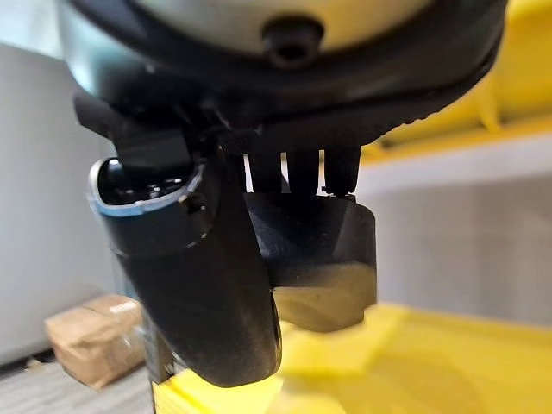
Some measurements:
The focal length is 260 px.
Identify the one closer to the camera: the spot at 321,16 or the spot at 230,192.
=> the spot at 321,16
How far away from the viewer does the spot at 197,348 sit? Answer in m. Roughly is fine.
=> about 0.07 m
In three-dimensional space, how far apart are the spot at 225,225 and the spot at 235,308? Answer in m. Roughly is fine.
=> about 0.02 m
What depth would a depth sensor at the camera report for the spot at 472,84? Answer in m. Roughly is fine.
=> about 0.05 m
